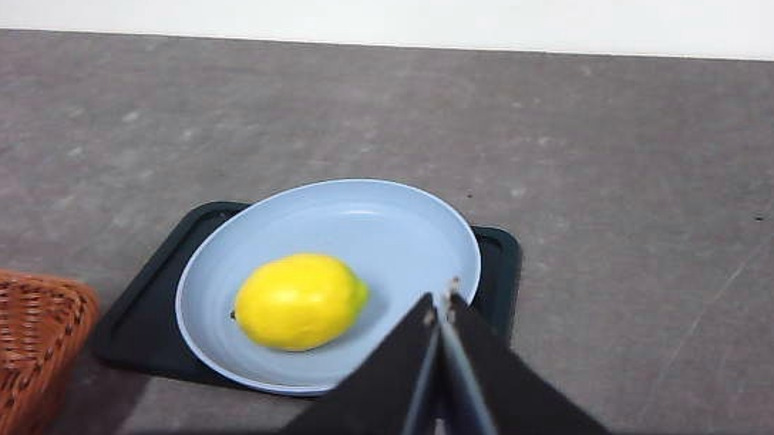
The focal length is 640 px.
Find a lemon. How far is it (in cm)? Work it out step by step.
Position in the image: (302, 300)
Endpoints: (257, 343), (341, 260)
Span in the image = √((341 - 257)² + (343 - 260)²) = 118 px
True span ≈ 6.9 cm
Distance = focal length × true span / span in the image = 640 × 6.9 / 118 = 37.4 cm
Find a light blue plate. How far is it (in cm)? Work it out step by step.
Position in the image: (406, 243)
Endpoints: (198, 356), (442, 201)
Span in the image = √((442 - 198)² + (356 - 201)²) = 289 px
True span ≈ 19.8 cm
Distance = focal length × true span / span in the image = 640 × 19.8 / 289 = 43.8 cm
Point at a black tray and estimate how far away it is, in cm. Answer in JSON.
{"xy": [137, 337], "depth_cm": 42.6}
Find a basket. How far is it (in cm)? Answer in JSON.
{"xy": [33, 319], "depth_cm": 39.7}
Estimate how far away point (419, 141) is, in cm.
61.9
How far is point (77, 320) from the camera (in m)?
0.366
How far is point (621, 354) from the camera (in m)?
0.406
